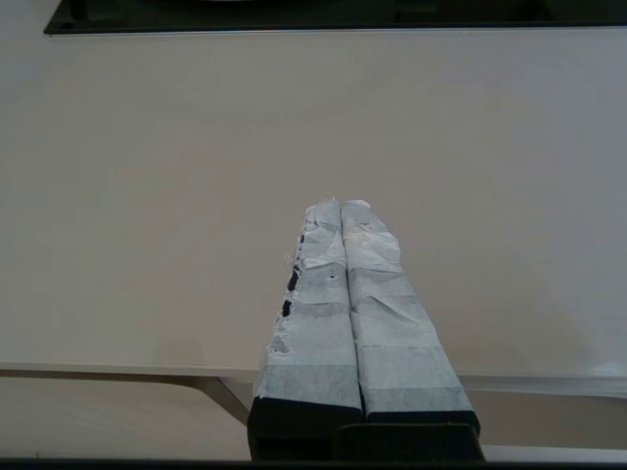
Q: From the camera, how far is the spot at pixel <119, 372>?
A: About 21.4 centimeters
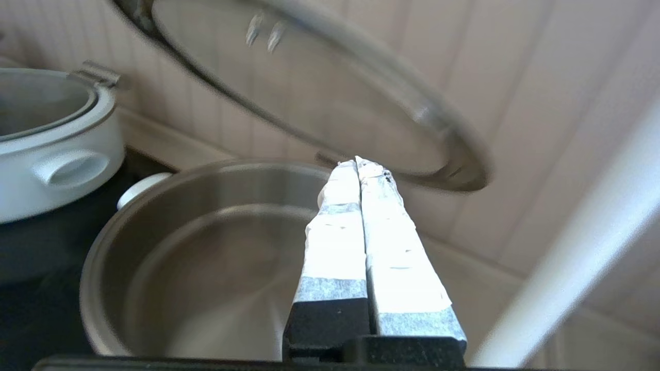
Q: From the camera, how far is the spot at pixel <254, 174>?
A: About 45.1 centimeters
